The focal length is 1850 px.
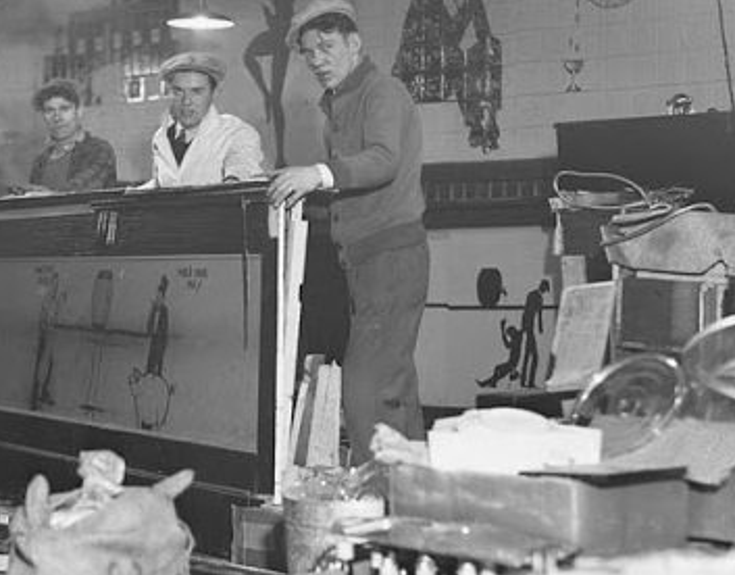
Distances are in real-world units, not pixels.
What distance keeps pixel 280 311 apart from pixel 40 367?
262 cm

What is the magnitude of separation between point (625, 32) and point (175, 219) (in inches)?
181

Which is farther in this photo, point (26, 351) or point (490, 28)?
point (490, 28)

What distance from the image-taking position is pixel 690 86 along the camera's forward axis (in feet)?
40.4

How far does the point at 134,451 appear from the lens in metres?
9.32

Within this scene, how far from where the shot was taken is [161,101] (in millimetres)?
16441

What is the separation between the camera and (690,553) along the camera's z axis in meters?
4.87

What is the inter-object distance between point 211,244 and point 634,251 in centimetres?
248

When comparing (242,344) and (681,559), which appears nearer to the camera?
(681,559)

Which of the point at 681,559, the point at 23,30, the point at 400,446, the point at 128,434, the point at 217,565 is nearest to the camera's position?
the point at 681,559

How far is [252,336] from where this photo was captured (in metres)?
8.53

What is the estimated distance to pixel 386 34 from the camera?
46.9ft

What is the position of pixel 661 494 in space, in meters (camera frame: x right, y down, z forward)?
(0.81, 0.57, 5.14)

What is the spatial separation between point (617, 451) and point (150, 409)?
4.27 meters

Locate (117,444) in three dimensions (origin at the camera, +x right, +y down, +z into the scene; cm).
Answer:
(-128, 81, 947)

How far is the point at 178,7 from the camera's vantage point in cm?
1619

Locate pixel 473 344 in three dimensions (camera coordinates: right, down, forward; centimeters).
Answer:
(77, 42, 1355)

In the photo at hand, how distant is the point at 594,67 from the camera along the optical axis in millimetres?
12918

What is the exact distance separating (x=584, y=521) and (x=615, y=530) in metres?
0.09

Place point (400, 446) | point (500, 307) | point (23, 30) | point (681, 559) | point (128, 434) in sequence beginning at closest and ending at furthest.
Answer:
1. point (681, 559)
2. point (400, 446)
3. point (128, 434)
4. point (500, 307)
5. point (23, 30)

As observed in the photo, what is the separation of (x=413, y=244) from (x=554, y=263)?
156 inches

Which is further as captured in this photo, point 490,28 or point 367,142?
point 490,28

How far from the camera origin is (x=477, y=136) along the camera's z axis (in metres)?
13.6
